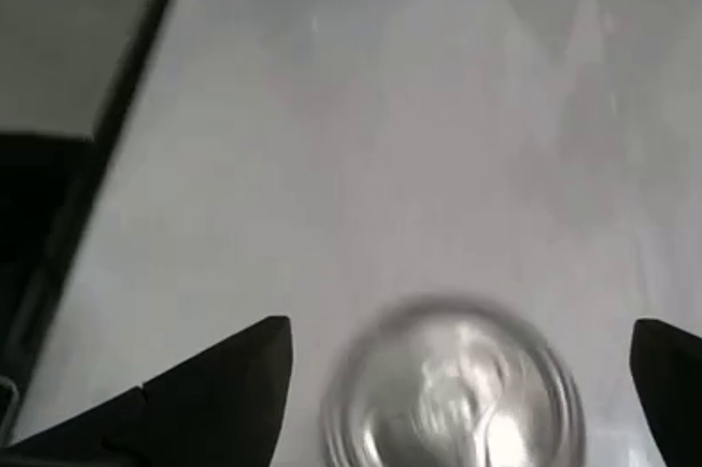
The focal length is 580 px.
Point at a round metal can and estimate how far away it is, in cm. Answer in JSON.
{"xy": [454, 437], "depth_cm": 22.9}
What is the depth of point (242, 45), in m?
0.359
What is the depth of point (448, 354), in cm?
26.2
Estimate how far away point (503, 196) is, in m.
0.302
